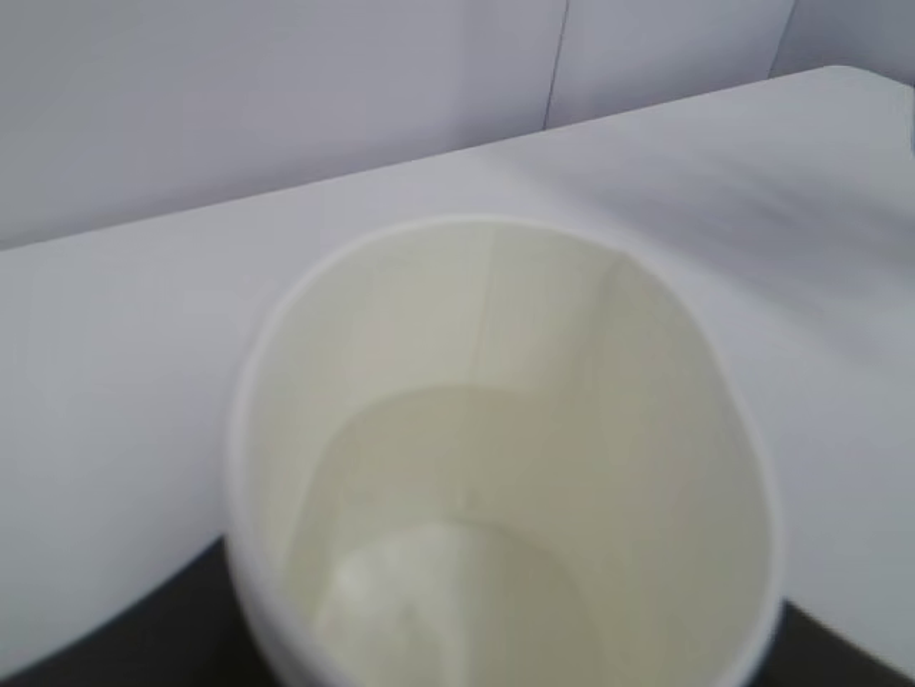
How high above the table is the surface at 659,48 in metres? 0.036
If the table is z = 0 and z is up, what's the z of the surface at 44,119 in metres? 0.043
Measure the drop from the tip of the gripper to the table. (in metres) 0.059
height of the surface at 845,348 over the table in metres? 0.000
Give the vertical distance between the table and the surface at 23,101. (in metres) 0.050
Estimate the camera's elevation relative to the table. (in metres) 0.155
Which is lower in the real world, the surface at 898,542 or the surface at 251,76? surface at 898,542
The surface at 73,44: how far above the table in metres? 0.069
